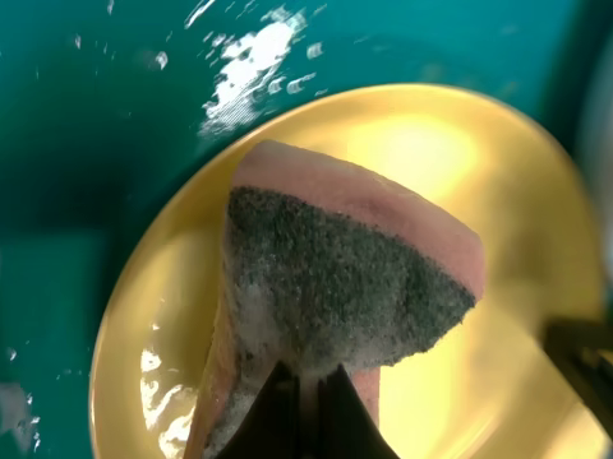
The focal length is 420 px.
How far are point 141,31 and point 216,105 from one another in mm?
27

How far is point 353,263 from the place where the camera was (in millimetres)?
92

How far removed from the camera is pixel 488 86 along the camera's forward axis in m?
0.15

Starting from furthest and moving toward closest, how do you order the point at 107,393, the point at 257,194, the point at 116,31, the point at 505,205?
1. the point at 505,205
2. the point at 107,393
3. the point at 116,31
4. the point at 257,194

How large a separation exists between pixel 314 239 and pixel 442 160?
0.08 metres

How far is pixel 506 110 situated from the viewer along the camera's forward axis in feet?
0.51

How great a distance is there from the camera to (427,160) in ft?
0.48

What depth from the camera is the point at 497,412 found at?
7.51 inches

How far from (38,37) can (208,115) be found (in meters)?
0.05

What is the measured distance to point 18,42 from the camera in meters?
0.10

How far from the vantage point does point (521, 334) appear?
181 mm

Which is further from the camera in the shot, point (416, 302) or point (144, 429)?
point (144, 429)

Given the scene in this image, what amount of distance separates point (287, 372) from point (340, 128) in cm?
8.2

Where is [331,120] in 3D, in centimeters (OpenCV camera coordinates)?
(0.8, -3.5, 13.3)

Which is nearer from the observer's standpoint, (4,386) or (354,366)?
(354,366)

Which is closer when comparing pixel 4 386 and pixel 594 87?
pixel 4 386

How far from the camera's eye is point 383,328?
0.10 meters

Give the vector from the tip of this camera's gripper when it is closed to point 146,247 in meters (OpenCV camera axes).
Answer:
(-0.048, -0.028, 0.031)

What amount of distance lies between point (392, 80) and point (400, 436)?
0.474 ft

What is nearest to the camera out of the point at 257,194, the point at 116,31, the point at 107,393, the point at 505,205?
the point at 257,194

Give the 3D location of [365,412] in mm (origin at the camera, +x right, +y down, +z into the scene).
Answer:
(10, 30, 68)

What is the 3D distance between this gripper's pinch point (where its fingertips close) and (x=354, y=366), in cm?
1.3

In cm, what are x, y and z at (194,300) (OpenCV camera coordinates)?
(-3.6, 2.3, 13.5)

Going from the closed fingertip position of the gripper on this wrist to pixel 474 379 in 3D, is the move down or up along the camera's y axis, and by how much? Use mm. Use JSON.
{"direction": "down", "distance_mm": 32}

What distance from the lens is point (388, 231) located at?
0.09 m

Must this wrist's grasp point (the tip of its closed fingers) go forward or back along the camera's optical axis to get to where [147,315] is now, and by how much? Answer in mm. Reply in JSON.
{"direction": "forward", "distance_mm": 36}

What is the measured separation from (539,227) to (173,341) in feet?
0.48
